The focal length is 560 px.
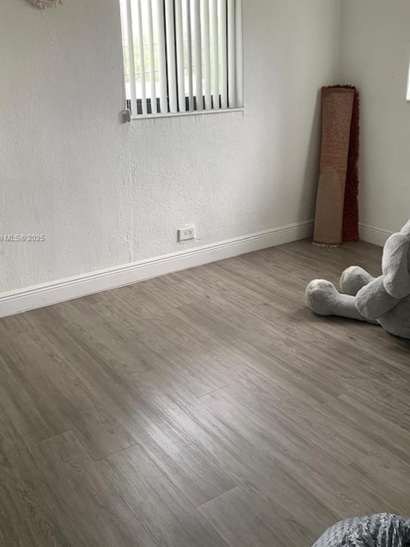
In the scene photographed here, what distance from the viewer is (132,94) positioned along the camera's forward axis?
11.0ft

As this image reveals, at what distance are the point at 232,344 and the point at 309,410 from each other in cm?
64

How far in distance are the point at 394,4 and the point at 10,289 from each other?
3.12m

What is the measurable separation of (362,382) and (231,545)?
3.48 ft

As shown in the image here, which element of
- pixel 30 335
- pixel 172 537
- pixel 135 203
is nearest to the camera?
pixel 172 537

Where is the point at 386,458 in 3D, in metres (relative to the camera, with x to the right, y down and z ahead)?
(0.64, 0.65, 2.02)

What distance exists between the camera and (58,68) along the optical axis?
9.99 feet

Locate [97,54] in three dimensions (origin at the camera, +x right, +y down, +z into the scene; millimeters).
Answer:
(-621, -1260, 3143)

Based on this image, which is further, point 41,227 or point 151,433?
point 41,227

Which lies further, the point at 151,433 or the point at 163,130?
the point at 163,130

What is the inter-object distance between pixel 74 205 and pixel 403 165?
232 cm

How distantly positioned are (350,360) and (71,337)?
1.42 metres

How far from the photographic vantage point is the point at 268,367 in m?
2.62

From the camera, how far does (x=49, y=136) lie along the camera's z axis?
3.11 metres

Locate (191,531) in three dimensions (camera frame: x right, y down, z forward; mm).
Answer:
(-40, 777, 1741)

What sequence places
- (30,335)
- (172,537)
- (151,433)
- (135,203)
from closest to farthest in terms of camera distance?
(172,537) < (151,433) < (30,335) < (135,203)

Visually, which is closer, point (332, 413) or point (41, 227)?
point (332, 413)

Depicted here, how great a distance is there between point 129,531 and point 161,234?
2237mm

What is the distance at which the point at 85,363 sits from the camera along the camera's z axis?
2691mm

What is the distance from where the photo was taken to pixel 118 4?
313cm

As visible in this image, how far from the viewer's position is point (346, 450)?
2065 mm

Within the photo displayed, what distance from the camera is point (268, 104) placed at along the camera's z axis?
3.96 m

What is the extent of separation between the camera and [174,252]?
383 cm
